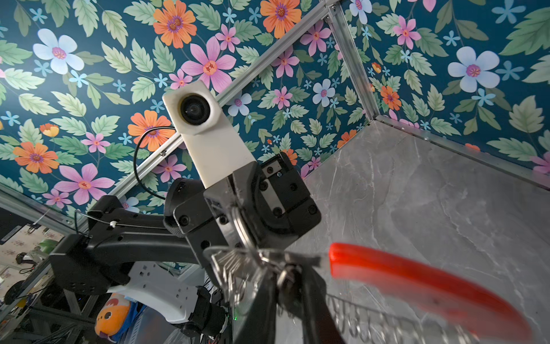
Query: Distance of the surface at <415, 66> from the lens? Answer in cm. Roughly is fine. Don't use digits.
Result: forty-seven centimetres
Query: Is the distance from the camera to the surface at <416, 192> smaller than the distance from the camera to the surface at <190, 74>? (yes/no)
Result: yes
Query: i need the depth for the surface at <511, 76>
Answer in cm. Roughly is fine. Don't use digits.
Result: thirty-two centimetres
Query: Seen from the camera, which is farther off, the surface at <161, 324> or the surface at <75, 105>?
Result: the surface at <161, 324>
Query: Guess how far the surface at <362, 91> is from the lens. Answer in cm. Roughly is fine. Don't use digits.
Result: seventy-one centimetres
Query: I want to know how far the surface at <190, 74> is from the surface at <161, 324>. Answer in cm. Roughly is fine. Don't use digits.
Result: seventy-nine centimetres
